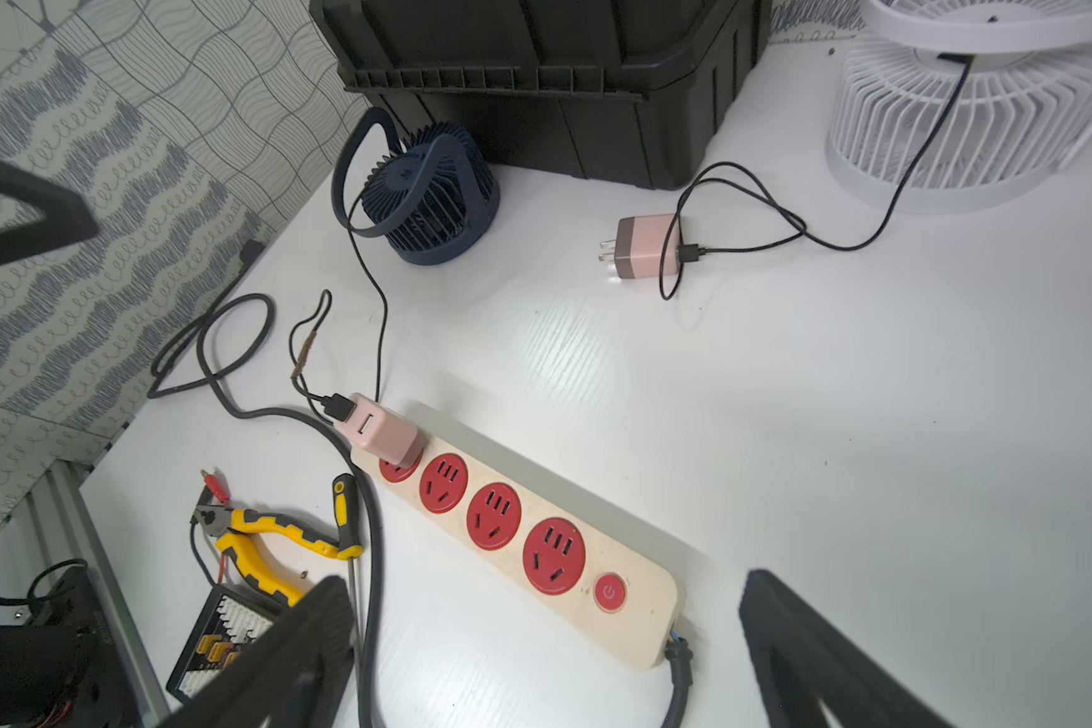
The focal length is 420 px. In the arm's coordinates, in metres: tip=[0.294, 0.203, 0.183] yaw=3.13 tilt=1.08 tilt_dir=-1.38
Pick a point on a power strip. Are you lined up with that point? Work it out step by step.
Power strip: pixel (617, 596)
Where the gripper would land if lowered straight down: (645, 629)
Gap right in the picture ≈ -0.012 m
Gap up in the picture ≈ 0.014 m
Picture right, in the arm's axes = (cos(yaw), sin(yaw)) = (cos(3.13), sin(3.13)) = (-1.000, 0.012)
Picture up, in the arm's axes = (-sin(yaw), cos(yaw)) = (-0.012, -1.000)
Move = gap right * picture right + gap up * picture up = -0.012 * (-1.000, 0.012) + 0.014 * (-0.012, -1.000) = (0.012, -0.014) m
New position = tip + move = (0.294, 0.203) + (0.012, -0.014) = (0.306, 0.189) m
Length of the move = sqrt(0.012^2 + (-0.014)^2) = 0.018 m
Lined up (within 0.02 m)? 0.018 < 0.02, so yes
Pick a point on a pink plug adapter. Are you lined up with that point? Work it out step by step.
Pink plug adapter: pixel (374, 429)
Where the gripper would land if lowered straight down: (645, 629)
Gap right in the picture ≈ -0.149 m
Gap up in the picture ≈ 0.099 m
Picture right, in the arm's axes = (cos(yaw), sin(yaw)) = (cos(3.13), sin(3.13)) = (-1.000, 0.012)
Picture up, in the arm's axes = (-sin(yaw), cos(yaw)) = (-0.012, -1.000)
Move = gap right * picture right + gap up * picture up = -0.149 * (-1.000, 0.012) + 0.099 * (-0.012, -1.000) = (0.148, -0.101) m
New position = tip + move = (0.294, 0.203) + (0.148, -0.101) = (0.442, 0.102) m
Length of the move = sqrt(0.148^2 + (-0.101)^2) = 0.179 m
Lined up (within 0.02 m)? 0.179 >= 0.02, so no
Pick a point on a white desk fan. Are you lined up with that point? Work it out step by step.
White desk fan: pixel (1035, 108)
Where the gripper would land if lowered straight down: (645, 629)
Gap right in the picture ≈ 0.240 m
Gap up in the picture ≈ 0.221 m
Picture right, in the arm's axes = (cos(yaw), sin(yaw)) = (cos(3.13), sin(3.13)) = (-1.000, 0.012)
Picture up, in the arm's axes = (-sin(yaw), cos(yaw)) = (-0.012, -1.000)
Move = gap right * picture right + gap up * picture up = 0.240 * (-1.000, 0.012) + 0.221 * (-0.012, -1.000) = (-0.243, -0.218) m
New position = tip + move = (0.294, 0.203) + (-0.243, -0.218) = (0.051, -0.015) m
Length of the move = sqrt((-0.243)^2 + (-0.218)^2) = 0.326 m
Lined up (within 0.02 m)? 0.326 >= 0.02, so no
